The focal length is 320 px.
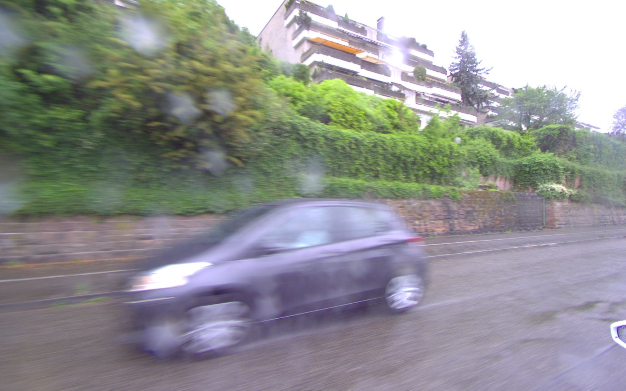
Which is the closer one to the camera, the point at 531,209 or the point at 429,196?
the point at 429,196

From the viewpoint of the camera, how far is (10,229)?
21.6 ft

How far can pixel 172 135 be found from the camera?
8.54 m

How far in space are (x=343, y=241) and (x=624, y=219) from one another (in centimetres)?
2988

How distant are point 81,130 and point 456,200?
44.5ft

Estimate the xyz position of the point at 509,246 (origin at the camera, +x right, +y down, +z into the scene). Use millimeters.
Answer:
(6337, 1535, 10485)

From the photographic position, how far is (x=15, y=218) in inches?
261

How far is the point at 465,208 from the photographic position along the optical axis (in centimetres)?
1440

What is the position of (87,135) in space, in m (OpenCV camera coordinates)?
(-5.46, -1.44, 7.69)

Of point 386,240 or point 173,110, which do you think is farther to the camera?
point 173,110

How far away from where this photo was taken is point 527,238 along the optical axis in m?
12.5

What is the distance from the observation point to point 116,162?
26.4 feet

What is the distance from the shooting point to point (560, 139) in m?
21.8

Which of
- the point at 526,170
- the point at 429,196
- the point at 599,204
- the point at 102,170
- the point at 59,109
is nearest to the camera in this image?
the point at 59,109

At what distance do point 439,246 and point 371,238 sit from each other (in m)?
1.28

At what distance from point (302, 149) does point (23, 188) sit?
23.4ft

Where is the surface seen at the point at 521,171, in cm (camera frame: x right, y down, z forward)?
(1282, -157, 1999)

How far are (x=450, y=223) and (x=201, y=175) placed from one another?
33.4ft

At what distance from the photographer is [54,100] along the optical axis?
25.0 feet

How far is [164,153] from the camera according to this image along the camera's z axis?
8.13 m

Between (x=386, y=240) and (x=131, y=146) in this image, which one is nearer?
(x=386, y=240)

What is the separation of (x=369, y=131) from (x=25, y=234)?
10.5 metres

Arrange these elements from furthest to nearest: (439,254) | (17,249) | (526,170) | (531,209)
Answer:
(526,170) → (531,209) → (17,249) → (439,254)
